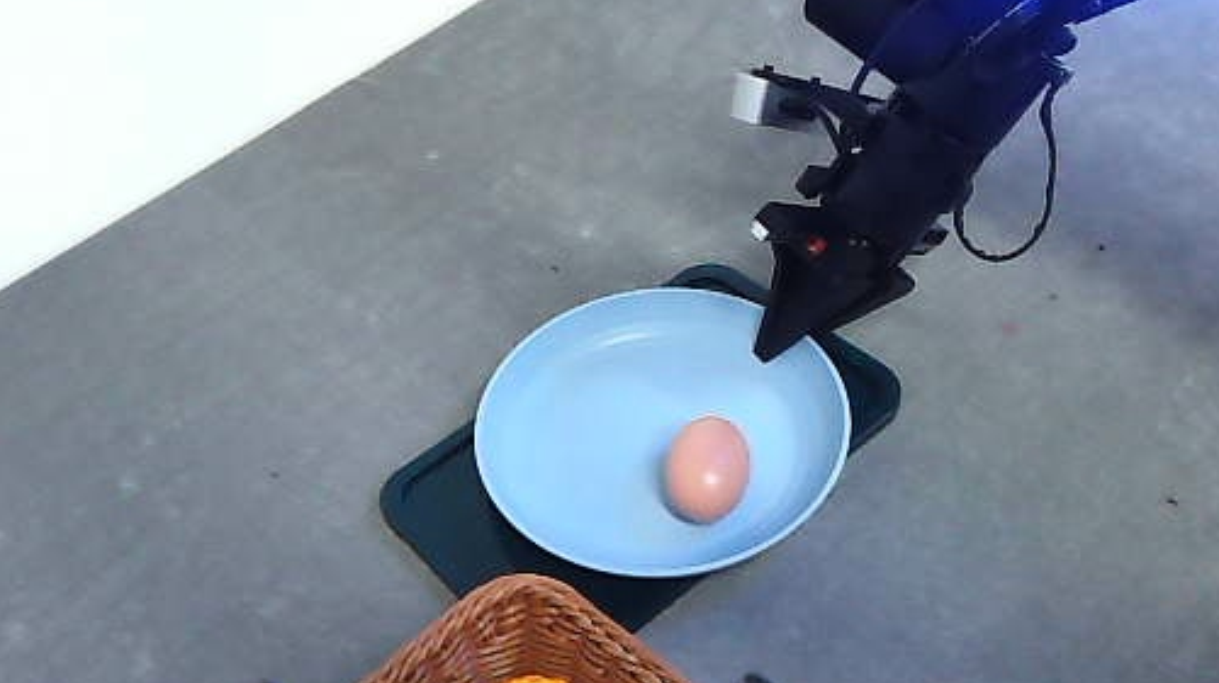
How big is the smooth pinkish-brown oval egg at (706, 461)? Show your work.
Physical size ≈ 6.0 cm
Opposite edges: (706, 416), (706, 521)
Size in the image = 521 - 416 = 105 px
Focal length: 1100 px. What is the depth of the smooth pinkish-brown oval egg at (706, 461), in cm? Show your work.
Depth = focal length × physical size / size in the image = 1100 × 6.0 / 105 = 62.9 cm
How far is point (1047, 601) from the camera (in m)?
0.55
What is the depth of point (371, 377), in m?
0.70
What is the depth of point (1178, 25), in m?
0.82
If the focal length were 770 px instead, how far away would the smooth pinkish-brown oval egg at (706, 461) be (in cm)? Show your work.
Depth = focal length × physical size / size in the image = 770 × 6.0 / 105 = 44.0 cm
